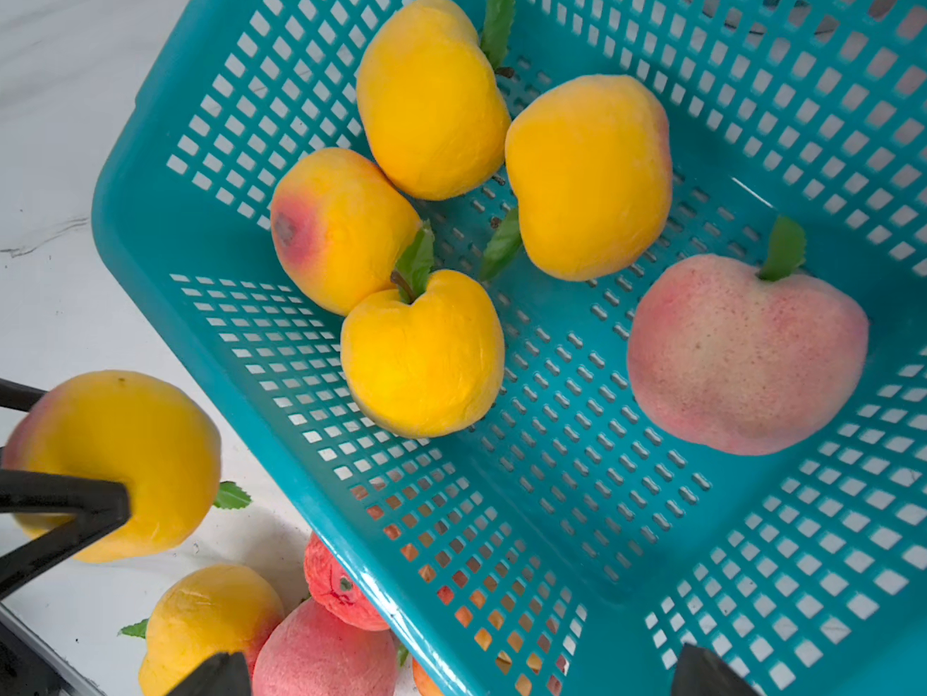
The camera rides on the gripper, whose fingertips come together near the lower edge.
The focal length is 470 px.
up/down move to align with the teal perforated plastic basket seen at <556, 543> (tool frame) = Down: 86 millimetres.
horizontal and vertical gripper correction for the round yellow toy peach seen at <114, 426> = Left: 133 millimetres; up: 2 millimetres.
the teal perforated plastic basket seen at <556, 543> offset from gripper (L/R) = Right: 50 millimetres.
